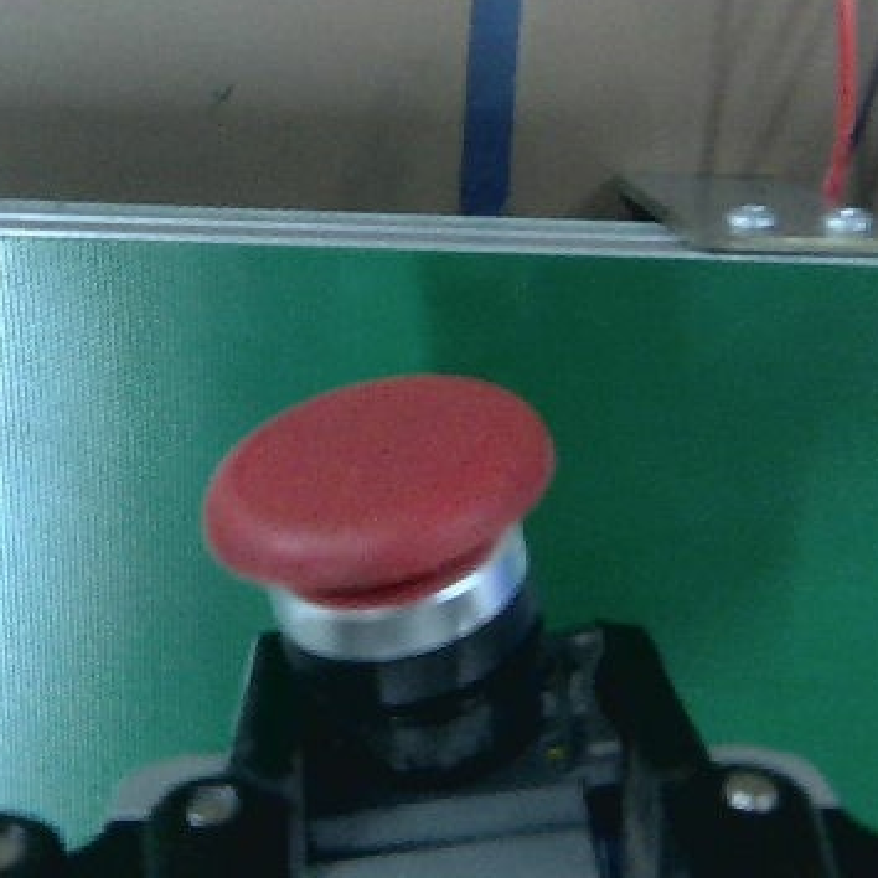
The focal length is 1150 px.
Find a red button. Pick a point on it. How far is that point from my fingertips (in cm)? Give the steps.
Where the fingertips would meet: pixel (447, 698), depth ≈ 16.0 cm
Red button: pixel (370, 494), depth ≈ 13.3 cm
Forward = object depth - fingertip depth = 13.3 - 16.0 = -2.7 cm
Right of the fingertips ≈ -1.1 cm
Down from the fingertips ≈ -3.3 cm
Distance = √(forward² + right² + down²) = √((-2.7)² + (-1.1)² + (-3.3)²) = 4.4 cm
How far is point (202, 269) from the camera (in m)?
0.177
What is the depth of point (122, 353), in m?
0.181
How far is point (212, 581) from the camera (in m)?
0.190
